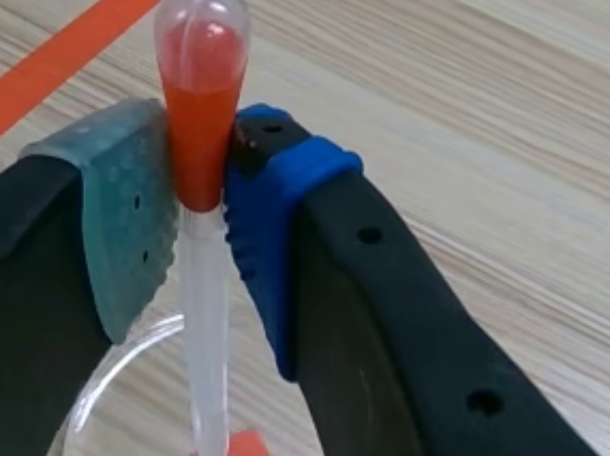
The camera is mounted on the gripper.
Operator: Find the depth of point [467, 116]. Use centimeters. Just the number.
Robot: 32.9
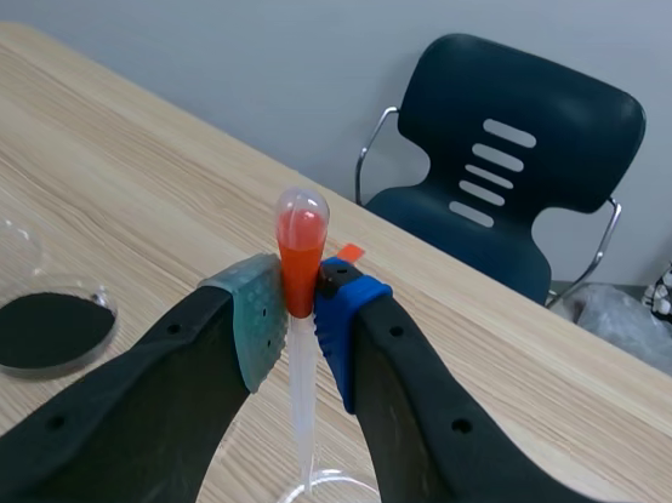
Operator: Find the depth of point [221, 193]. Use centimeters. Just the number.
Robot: 50.0
